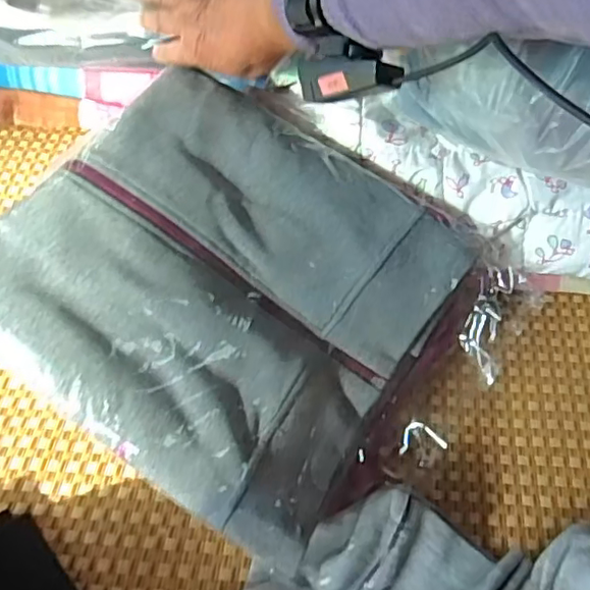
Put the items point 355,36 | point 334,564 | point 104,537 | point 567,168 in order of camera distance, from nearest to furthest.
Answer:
point 355,36 → point 567,168 → point 334,564 → point 104,537

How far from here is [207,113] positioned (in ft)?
1.633

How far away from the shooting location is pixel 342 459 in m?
0.460

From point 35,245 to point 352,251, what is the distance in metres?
0.230

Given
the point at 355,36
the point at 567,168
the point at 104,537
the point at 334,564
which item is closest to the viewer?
the point at 355,36

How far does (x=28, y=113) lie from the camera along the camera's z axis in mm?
661

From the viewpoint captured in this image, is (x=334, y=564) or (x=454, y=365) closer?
(x=334, y=564)

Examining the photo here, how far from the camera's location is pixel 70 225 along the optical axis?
461mm

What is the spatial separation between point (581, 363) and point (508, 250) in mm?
124

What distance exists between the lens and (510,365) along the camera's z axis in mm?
535

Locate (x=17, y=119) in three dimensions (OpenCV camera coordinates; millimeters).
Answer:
(-295, -197, 665)

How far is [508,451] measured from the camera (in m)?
0.506

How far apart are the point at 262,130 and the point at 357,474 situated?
27.6 centimetres

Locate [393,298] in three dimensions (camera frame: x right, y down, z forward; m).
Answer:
(0.081, -0.002, 0.477)

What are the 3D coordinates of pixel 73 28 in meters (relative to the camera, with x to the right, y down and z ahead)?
(-0.202, -0.250, 0.539)

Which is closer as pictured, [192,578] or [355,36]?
[355,36]

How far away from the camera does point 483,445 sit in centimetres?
51.2

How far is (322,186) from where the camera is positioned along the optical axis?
1.583 feet

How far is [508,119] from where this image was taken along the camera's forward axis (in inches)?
15.34

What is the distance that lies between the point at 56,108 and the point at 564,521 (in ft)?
2.029

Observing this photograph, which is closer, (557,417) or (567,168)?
(567,168)

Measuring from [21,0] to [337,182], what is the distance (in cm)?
32.0

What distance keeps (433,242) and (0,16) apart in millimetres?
436
